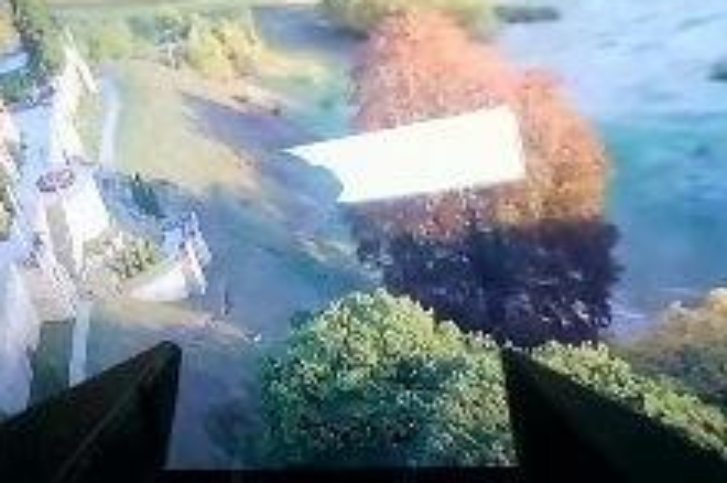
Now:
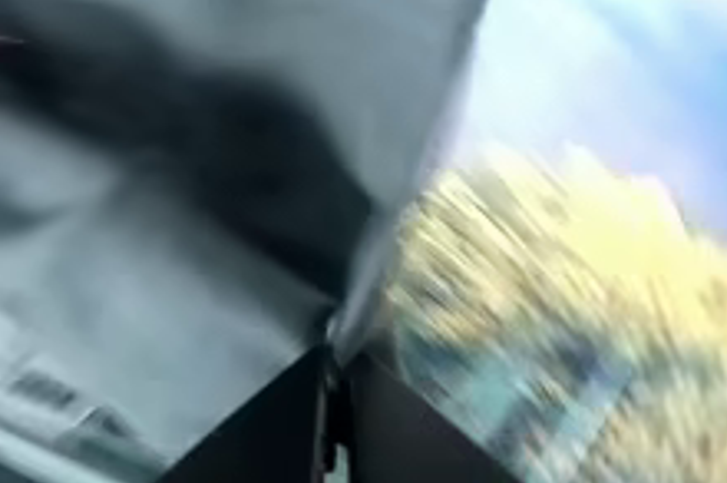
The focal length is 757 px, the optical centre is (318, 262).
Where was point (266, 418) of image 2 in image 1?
on the gripper
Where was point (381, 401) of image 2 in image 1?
on the gripper
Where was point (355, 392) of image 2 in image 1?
on the gripper
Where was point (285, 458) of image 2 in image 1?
on the gripper
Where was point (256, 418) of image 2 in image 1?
on the gripper
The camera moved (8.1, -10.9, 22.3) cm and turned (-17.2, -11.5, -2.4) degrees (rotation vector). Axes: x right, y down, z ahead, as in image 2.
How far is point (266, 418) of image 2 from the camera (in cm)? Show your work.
Same point in image 1: it moves with the camera, so can't triangulate
Estimated depth: about 12.2 cm
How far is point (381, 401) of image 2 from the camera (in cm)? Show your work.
Same point in image 1: it moves with the camera, so can't triangulate
Estimated depth: about 13.0 cm
